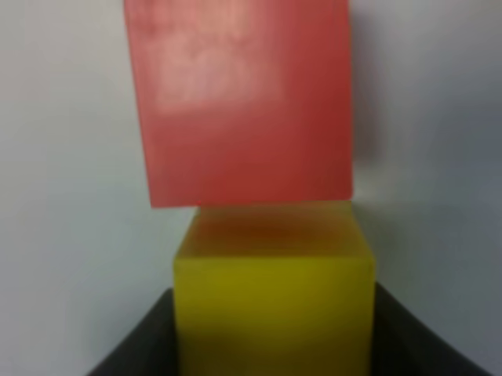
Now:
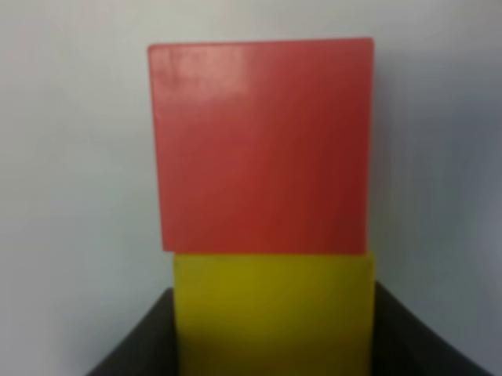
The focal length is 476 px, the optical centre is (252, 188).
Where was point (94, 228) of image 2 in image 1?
[81, 209]
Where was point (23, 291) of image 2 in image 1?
[22, 278]
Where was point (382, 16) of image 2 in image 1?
out of view
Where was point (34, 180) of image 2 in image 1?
[19, 169]
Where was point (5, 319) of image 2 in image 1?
[9, 307]
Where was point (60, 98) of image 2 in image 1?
[32, 86]
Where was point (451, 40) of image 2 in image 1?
out of view
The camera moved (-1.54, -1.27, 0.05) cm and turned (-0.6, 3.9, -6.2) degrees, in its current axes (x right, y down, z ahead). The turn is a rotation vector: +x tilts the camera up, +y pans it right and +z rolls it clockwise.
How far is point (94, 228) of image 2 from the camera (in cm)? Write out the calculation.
In image 1: (81, 209)
Lens distortion: small
Without the rotation = (81, 209) rotated by (0.6, -3.9, 6.2) degrees = (42, 184)
Disparity in x = 42 − 94 = -52 px
Pixels from centre = 42 − 252 = -210 px
Depth = (focal length × move right − pixels from centre × move ahead) / disparity = (476 × (-1.54) − (-210) × 0.05) / (-52) = (-733.04 − (-10.5)) / (-52) = -722.54 / (-52) = 13.9 cm
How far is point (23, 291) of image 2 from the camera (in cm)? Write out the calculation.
In image 1: (22, 278)
Lens distortion: small
Without the rotation = (22, 278) rotated by (0.6, -3.9, 6.2) degrees = (-27, 248)
Disparity in x = -27 − 23 = -50 px
Pixels from centre = -27 − 252 = -279 px
Depth = (focal length × move right − pixels from centre × move ahead) / disparity = (476 × (-1.54) − (-279) × 0.05) / (-50) = (-733.04 − (-13.95)) / (-50) = -719.09 / (-50) = 14.4 cm
